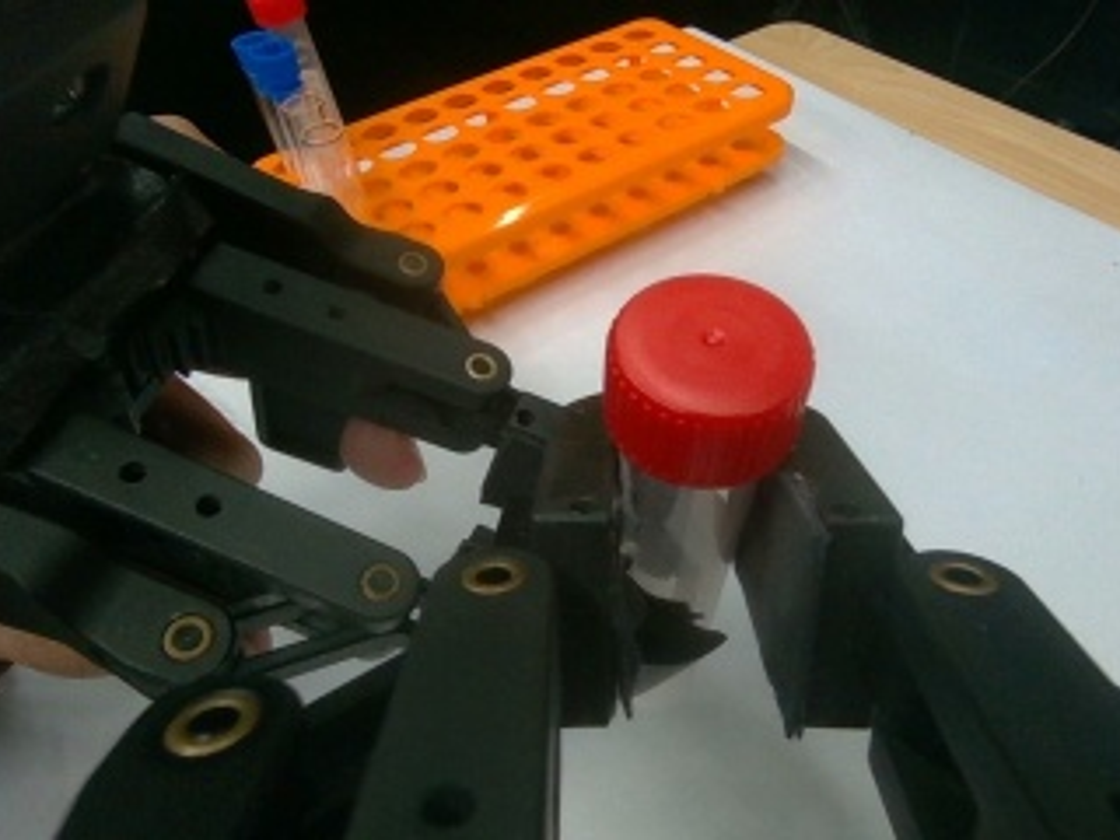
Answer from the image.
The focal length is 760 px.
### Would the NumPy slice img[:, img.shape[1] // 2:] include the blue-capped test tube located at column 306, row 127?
No

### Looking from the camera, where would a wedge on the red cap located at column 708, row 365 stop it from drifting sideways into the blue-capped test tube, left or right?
Left

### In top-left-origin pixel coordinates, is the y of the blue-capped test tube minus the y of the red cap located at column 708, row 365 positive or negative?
Negative

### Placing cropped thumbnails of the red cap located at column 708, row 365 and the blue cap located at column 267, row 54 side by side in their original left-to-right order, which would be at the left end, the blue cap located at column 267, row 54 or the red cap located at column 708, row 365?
The blue cap

